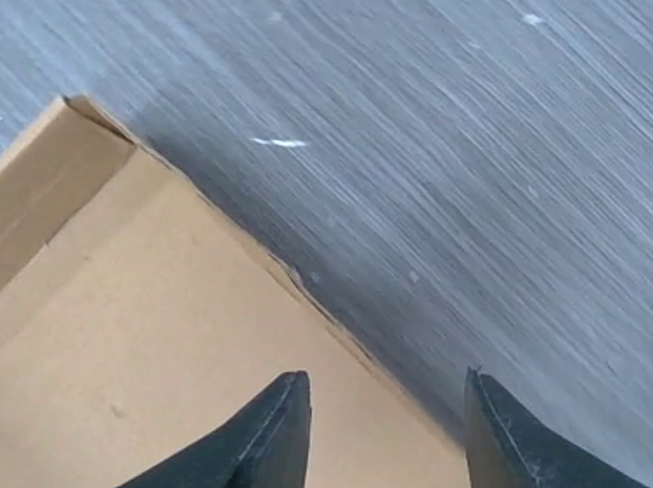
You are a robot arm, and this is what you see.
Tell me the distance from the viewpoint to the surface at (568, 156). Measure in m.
0.291 metres
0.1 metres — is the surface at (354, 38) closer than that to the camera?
No
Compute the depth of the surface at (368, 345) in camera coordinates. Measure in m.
0.294 metres
